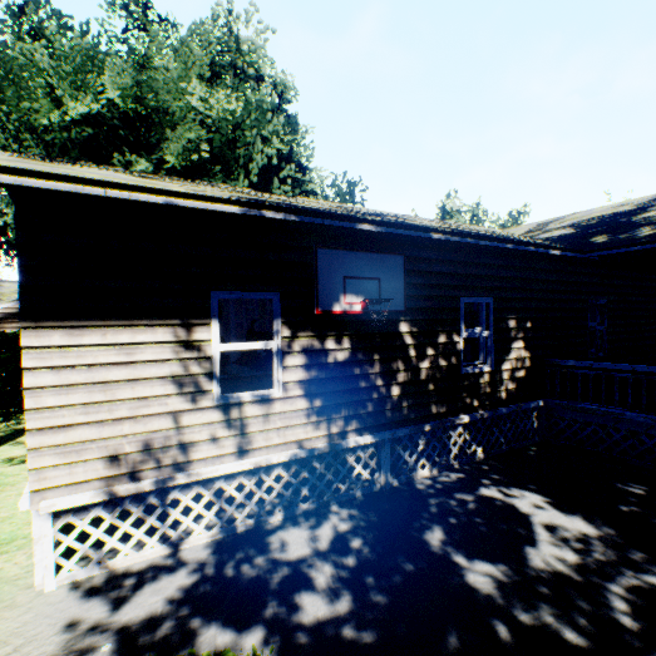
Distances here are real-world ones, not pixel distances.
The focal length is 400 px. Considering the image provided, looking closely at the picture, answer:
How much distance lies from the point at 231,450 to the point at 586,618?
184 inches

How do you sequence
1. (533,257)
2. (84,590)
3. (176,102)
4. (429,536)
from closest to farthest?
(84,590) → (429,536) → (533,257) → (176,102)

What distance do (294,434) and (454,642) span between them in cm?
345

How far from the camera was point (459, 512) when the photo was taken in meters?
6.26

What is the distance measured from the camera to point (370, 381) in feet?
23.3

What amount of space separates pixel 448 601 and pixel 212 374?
4.06 metres

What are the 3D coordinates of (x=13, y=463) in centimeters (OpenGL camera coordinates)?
(-718, -311, -959)

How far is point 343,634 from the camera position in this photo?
12.8ft

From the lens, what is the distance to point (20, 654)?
394cm

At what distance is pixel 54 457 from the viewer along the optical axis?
193 inches

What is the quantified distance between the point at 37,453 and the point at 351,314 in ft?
15.2

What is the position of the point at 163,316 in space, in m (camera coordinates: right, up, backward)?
(-2.16, 0.14, -5.47)

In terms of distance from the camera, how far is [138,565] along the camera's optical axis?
529 cm

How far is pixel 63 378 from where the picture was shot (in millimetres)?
4943

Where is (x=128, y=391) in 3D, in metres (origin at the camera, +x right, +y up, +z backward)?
(-2.53, -0.82, -5.27)

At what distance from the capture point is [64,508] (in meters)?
5.00

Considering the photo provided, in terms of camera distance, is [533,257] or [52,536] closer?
[52,536]

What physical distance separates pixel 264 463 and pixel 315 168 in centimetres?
2774

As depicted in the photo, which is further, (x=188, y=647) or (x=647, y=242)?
(x=647, y=242)

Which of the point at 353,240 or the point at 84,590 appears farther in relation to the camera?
the point at 353,240

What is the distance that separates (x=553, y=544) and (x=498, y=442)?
12.5 ft

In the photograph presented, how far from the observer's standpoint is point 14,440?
1152cm

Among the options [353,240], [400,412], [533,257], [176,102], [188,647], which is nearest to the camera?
[188,647]
